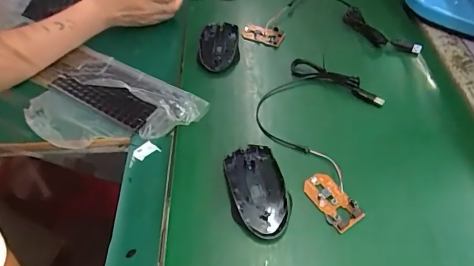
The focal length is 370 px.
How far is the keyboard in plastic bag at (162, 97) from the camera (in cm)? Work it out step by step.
Edges: (23, 110), (209, 104)
Real size: about 25.2 cm
Apparent size = sqrt((209 - 23)^2 + (110 - 104)^2) = 186 px
Depth = focal length * real size / apparent size = 370 * 25.2 / 186 = 50.1 cm
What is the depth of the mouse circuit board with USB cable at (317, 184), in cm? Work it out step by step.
Edges: (265, 93), (365, 216)
Real size: about 20.3 cm
Apparent size = sqrt((365 - 265)^2 + (216 - 93)^2) = 159 px
Depth = focal length * real size / apparent size = 370 * 20.3 / 159 = 47.2 cm
